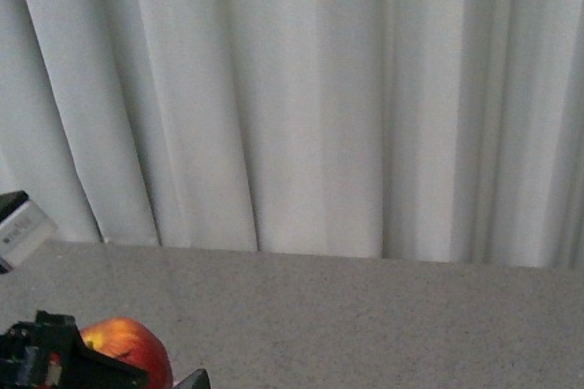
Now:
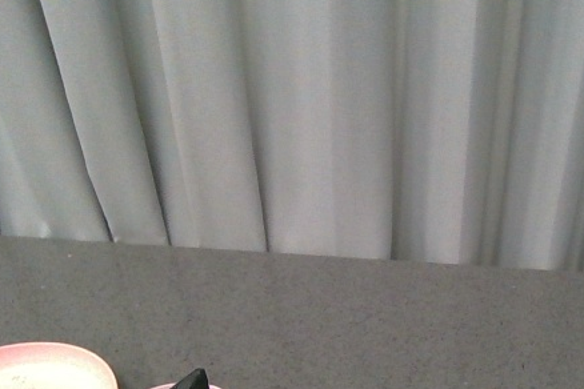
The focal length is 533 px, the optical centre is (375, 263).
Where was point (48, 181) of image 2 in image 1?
[37, 182]
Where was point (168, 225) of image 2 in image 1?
[159, 225]
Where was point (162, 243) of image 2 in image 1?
[152, 243]
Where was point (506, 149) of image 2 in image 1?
[495, 147]
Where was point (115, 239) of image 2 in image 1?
[105, 239]
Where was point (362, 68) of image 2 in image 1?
[350, 67]
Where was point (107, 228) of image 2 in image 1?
[97, 229]
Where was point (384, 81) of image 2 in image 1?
[373, 80]
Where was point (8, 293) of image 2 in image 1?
out of view
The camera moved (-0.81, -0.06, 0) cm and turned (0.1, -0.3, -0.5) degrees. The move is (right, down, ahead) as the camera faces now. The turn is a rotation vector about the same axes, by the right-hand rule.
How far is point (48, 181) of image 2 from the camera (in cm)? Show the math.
Match in image 1: (37, 182)
Lens distortion: small
Without the rotation = (37, 182) rotated by (-0.1, 0.3, 0.5) degrees = (42, 180)
Shift in x = 42 − 48 = -6 px, too small to triangulate
Depth ≈ 71.2 cm
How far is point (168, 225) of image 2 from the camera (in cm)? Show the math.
Match in image 1: (159, 225)
Lens distortion: small
Without the rotation = (159, 225) rotated by (-0.1, 0.3, 0.5) degrees = (163, 224)
Shift in x = 163 − 168 = -5 px, too small to triangulate
Depth ≈ 75.8 cm
